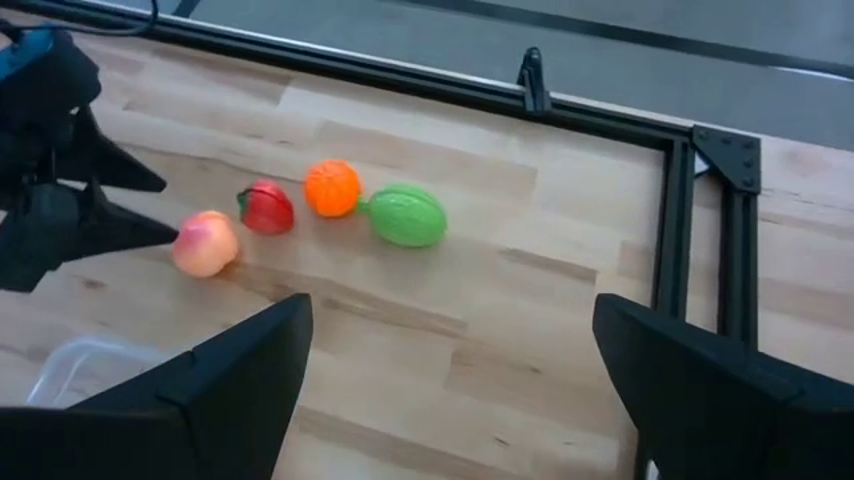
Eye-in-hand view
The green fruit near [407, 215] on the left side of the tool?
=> Yes
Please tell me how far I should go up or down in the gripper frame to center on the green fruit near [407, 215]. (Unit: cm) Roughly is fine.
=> Down 5 cm.
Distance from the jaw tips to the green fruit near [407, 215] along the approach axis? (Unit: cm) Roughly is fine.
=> Approx. 25 cm.
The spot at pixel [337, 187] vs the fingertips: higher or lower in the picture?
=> Higher.
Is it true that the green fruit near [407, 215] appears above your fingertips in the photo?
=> Yes.
